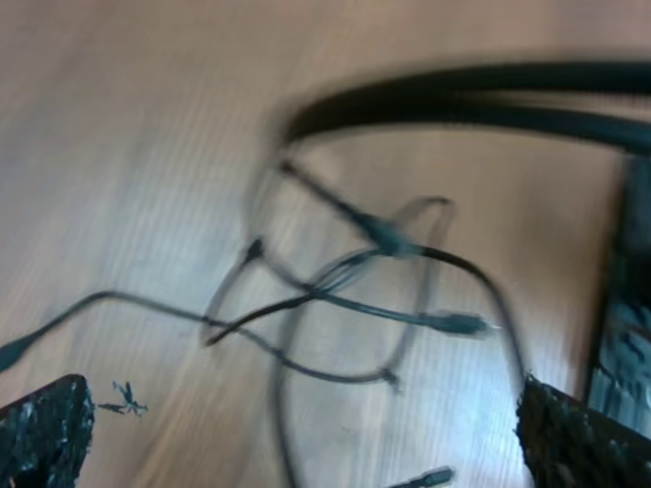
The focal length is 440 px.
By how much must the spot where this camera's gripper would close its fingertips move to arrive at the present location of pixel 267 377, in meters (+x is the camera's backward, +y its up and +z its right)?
(-0.288, -0.083, -0.046)

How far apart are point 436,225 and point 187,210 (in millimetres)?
241

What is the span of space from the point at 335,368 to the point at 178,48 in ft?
1.128

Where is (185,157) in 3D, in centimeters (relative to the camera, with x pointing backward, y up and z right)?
(-40.8, 8.1, -13.2)

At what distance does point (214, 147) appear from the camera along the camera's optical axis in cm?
41.6

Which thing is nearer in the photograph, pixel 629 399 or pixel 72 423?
pixel 72 423

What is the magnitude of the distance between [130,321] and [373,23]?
39.3 centimetres

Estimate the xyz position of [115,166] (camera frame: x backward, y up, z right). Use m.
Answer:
(-0.394, 0.071, -0.191)

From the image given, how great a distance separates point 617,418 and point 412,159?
0.313m

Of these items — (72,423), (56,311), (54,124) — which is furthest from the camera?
(54,124)

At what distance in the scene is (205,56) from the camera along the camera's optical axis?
0.433 metres

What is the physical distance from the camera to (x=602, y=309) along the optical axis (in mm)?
460

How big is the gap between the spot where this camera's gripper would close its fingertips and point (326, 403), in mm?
312

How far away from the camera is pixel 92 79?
40.6 centimetres

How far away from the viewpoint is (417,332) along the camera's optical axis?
0.420 metres

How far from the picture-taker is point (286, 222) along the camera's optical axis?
415mm

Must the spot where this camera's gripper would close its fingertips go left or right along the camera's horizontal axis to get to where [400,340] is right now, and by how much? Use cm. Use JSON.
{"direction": "right", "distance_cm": 7.4}

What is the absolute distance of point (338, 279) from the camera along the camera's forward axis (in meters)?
0.414

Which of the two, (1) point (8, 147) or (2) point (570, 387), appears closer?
(1) point (8, 147)

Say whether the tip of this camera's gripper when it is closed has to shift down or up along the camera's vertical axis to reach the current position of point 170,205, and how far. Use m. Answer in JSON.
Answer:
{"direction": "up", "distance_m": 0.069}

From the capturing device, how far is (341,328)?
1.330 ft

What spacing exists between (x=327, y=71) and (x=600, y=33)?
353 mm

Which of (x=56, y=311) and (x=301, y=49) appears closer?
(x=56, y=311)

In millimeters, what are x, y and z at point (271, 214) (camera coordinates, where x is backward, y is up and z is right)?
(-414, 27, -51)

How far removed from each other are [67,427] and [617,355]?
1.590 ft

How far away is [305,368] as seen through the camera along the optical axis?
0.391 metres

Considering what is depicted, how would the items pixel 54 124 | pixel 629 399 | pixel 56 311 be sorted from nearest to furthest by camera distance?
pixel 56 311
pixel 54 124
pixel 629 399
